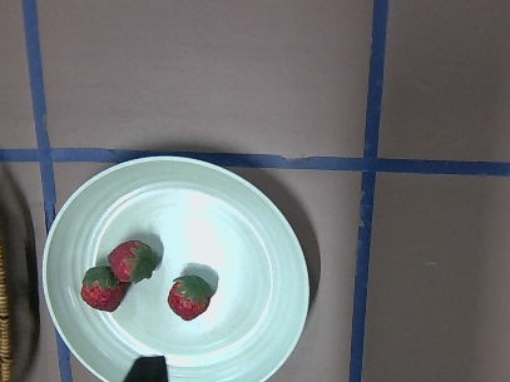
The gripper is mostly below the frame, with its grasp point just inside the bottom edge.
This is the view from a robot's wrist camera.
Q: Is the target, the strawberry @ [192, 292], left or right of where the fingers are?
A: Left
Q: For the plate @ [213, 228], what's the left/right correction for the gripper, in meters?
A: Left: 0.081 meters
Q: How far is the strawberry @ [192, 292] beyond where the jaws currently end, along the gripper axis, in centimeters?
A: Approximately 25.2 centimeters
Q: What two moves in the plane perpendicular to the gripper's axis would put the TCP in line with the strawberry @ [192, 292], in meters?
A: Left: 0.095 meters, down: 0.061 meters
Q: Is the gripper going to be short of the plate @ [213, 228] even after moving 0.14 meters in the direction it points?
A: Yes
